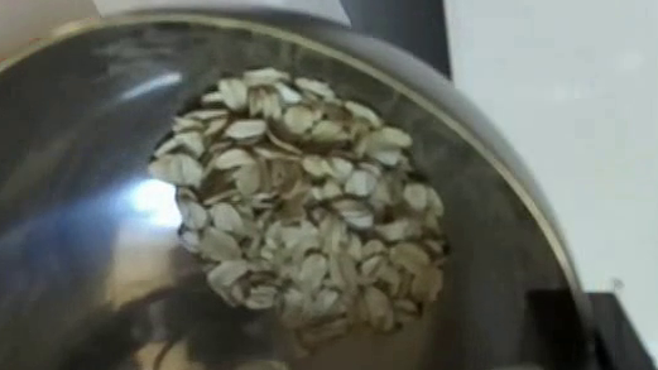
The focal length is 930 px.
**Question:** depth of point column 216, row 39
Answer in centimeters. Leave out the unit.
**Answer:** 18.5

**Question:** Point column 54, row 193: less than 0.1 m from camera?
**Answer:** no

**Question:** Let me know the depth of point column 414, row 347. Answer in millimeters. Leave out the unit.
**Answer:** 199

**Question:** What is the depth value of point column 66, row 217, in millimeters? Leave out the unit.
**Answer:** 194

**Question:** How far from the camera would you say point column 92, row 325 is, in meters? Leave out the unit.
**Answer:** 0.202

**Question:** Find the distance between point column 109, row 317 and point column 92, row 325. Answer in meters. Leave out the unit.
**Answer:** 0.004

